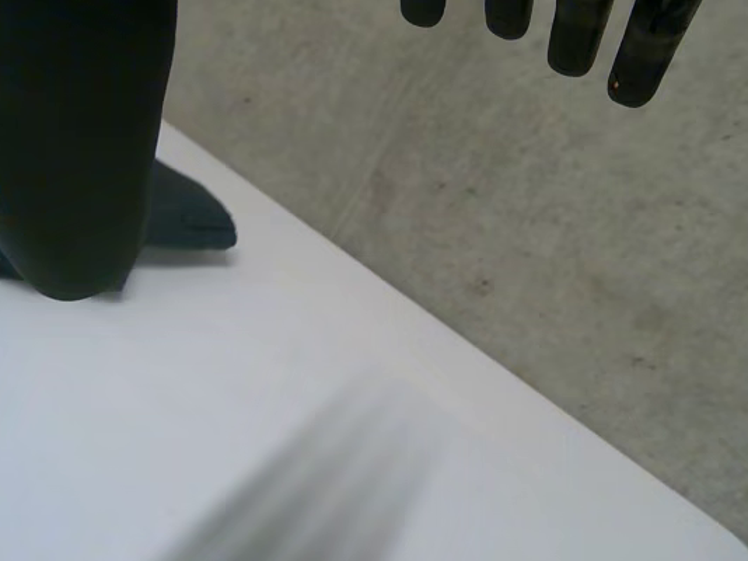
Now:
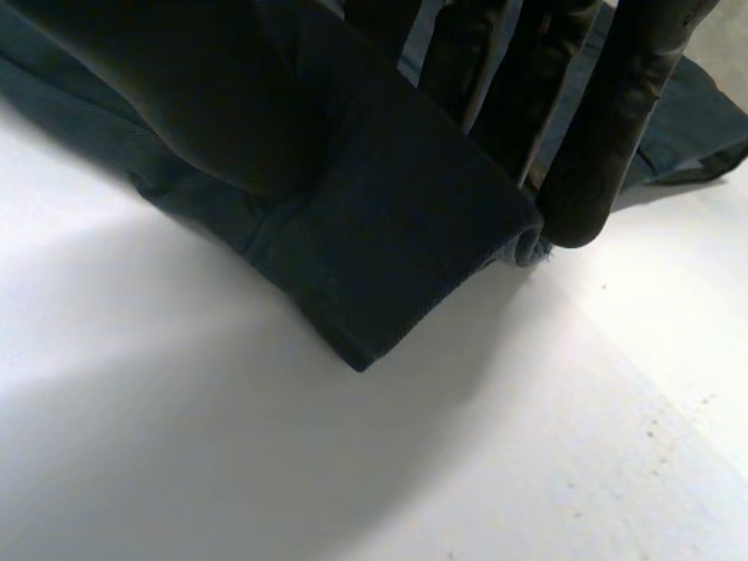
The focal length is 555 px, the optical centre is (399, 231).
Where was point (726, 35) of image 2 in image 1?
[382, 226]
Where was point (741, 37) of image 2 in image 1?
[393, 228]
